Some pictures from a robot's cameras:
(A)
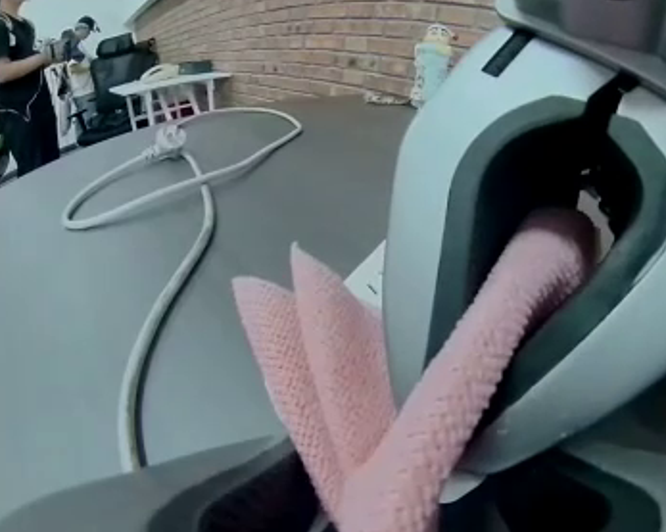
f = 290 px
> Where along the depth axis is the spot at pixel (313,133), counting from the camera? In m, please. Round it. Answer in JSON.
{"answer_m": 0.46}
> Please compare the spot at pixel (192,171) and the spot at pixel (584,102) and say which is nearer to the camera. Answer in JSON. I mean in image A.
{"answer": "spot at pixel (584,102)"}
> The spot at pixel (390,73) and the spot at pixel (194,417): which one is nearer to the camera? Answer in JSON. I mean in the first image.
{"answer": "spot at pixel (194,417)"}
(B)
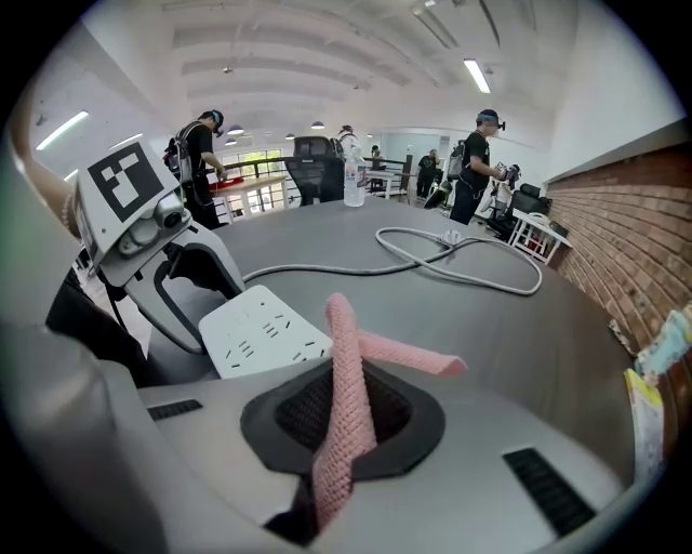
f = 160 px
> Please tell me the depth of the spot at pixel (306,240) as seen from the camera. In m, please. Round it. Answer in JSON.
{"answer_m": 0.33}
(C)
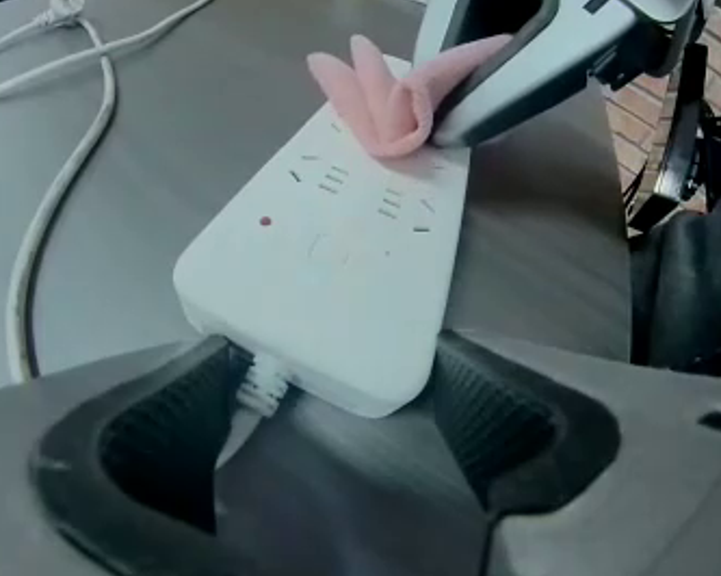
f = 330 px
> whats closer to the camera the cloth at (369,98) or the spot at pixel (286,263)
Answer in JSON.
{"answer": "spot at pixel (286,263)"}
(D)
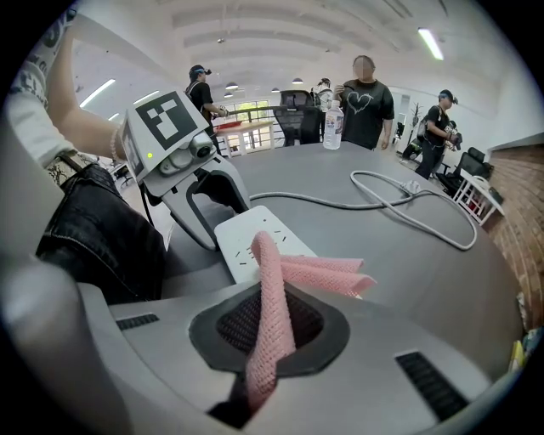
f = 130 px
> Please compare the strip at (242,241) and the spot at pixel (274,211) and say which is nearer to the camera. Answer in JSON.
{"answer": "strip at (242,241)"}
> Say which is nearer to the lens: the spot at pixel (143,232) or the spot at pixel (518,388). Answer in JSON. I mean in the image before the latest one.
{"answer": "spot at pixel (518,388)"}
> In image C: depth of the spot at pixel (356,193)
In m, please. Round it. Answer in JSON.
{"answer_m": 0.12}
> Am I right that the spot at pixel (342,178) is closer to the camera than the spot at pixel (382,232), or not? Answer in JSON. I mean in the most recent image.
{"answer": false}
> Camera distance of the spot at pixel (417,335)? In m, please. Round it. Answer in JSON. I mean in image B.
{"answer_m": 0.16}
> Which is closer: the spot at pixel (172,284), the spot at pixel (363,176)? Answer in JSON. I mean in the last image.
{"answer": "spot at pixel (172,284)"}
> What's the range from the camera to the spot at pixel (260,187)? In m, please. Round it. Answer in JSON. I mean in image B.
{"answer_m": 1.37}
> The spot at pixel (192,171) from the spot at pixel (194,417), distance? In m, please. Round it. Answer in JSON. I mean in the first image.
{"answer_m": 0.29}
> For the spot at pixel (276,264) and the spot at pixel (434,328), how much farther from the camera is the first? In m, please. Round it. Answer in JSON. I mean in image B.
{"answer_m": 0.09}
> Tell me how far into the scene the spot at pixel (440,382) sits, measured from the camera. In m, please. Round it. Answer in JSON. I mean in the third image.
{"answer_m": 0.11}
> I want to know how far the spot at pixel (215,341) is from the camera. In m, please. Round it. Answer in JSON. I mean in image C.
{"answer_m": 0.10}
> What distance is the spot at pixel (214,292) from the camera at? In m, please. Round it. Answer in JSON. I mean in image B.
{"answer_m": 0.20}
